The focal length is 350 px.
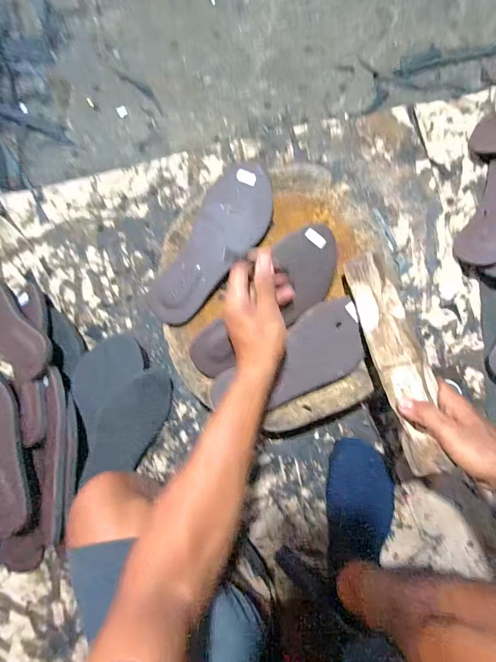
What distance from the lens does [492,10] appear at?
549mm

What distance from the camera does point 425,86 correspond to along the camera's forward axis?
55.7 centimetres

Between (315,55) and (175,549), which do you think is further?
(315,55)

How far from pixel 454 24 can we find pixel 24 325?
83.1cm

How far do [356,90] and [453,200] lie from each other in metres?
0.247

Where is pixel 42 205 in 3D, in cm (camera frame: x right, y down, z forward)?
(-35.6, -21.8, 64.3)

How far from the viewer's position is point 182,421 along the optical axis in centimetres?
57.0

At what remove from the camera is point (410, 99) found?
55.6 centimetres

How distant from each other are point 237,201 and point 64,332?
1.132ft

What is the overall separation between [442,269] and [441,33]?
39.4 centimetres

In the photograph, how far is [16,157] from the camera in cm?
66.3

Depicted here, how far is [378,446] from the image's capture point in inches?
20.75

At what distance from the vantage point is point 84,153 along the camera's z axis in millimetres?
645

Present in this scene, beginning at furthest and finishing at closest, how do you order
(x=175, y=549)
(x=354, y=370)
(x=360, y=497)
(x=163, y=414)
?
(x=163, y=414), (x=360, y=497), (x=354, y=370), (x=175, y=549)

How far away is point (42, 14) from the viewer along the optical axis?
2.200 feet

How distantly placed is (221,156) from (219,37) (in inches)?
8.78

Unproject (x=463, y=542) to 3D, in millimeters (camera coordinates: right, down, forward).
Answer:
(316, 310, 495)

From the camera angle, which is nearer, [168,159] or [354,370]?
[354,370]

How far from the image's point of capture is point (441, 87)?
552mm

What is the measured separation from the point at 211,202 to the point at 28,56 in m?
0.505

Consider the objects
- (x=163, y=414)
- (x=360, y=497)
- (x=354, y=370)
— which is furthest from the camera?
(x=163, y=414)

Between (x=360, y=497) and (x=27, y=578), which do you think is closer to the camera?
(x=360, y=497)

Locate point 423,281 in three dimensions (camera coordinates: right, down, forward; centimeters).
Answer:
(27.1, -7.5, 52.7)
